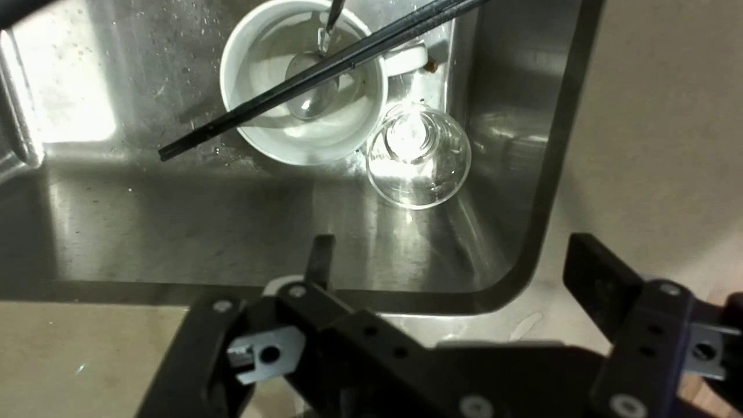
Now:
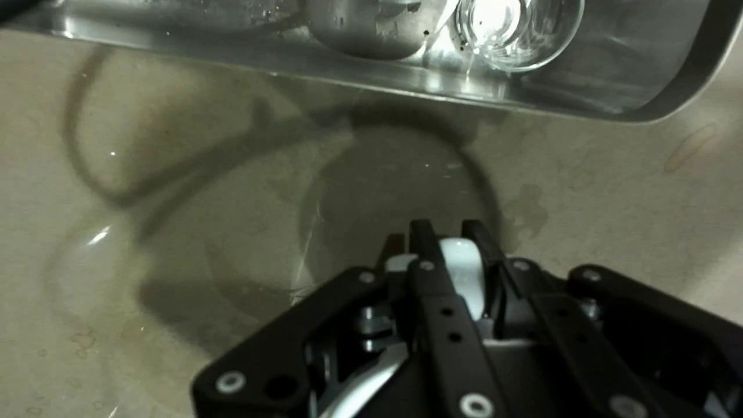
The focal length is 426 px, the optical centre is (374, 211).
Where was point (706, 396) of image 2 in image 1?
on the gripper
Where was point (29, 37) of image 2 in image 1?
[8, 304]
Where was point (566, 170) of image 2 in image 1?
hidden
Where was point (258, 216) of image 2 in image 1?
hidden
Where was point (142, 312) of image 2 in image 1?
out of view
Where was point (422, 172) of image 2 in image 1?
hidden
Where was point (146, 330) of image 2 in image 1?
out of view
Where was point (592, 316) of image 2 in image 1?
on the gripper
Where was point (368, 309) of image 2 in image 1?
on the gripper
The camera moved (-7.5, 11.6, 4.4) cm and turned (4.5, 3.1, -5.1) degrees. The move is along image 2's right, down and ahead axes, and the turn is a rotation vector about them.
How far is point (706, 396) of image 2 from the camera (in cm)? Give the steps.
Match in image 1: it moves with the camera, so can't triangulate
Estimated depth ~ 9.3 cm
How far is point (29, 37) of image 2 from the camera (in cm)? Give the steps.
Match in image 1: (8, 304)
Lens distortion: small
Without the rotation = (8, 304) rotated by (-4.5, -3.1, 5.1) degrees = (-50, 309)
Shift in y = 309 - 37 = 272 px
Pixels from centre = 309 - 211 = 98 px
Depth = (focal length * move down - pixels from centre * move ahead) / shift = (426 * 11.6 - 98 * 4.4) / 272 = (4941.6 - 431.2) / 272 = 4510.4 / 272 = 16.6 cm
